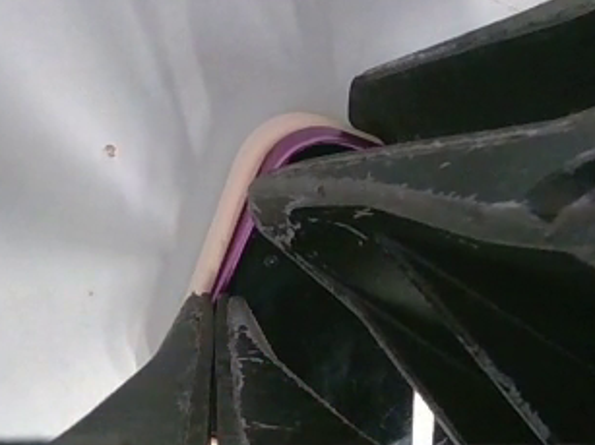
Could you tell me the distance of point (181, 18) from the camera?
0.145 m

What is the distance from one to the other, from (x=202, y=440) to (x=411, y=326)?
0.174 feet

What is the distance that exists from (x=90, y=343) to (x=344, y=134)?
6.9 centimetres

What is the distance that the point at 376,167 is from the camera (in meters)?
0.106

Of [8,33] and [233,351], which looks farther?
[8,33]

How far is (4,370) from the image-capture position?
0.152 m

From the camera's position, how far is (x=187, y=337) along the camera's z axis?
119 mm

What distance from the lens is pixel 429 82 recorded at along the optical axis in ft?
0.442

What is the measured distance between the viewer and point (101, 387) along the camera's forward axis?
0.526 ft

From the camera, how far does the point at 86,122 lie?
0.473ft

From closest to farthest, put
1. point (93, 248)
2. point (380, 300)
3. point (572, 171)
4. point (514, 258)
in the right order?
point (572, 171) < point (514, 258) < point (380, 300) < point (93, 248)

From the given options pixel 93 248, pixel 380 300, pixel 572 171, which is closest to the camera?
pixel 572 171

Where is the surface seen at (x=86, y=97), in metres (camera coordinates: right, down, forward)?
(-0.041, -0.024, 0.143)

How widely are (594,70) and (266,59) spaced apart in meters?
0.066

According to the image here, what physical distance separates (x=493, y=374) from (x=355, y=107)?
0.069 meters

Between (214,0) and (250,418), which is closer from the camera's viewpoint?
(250,418)

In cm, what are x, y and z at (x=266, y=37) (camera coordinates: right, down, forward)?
(-0.7, -3.8, 15.2)

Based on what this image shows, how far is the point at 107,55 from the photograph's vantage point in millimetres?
142

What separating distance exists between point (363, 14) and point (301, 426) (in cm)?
10.0

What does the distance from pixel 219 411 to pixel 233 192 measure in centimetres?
7.3

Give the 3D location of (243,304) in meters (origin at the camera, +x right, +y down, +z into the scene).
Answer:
(-0.011, 0.015, 0.140)

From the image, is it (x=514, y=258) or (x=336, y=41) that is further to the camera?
(x=336, y=41)

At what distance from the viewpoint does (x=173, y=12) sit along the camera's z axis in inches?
5.68
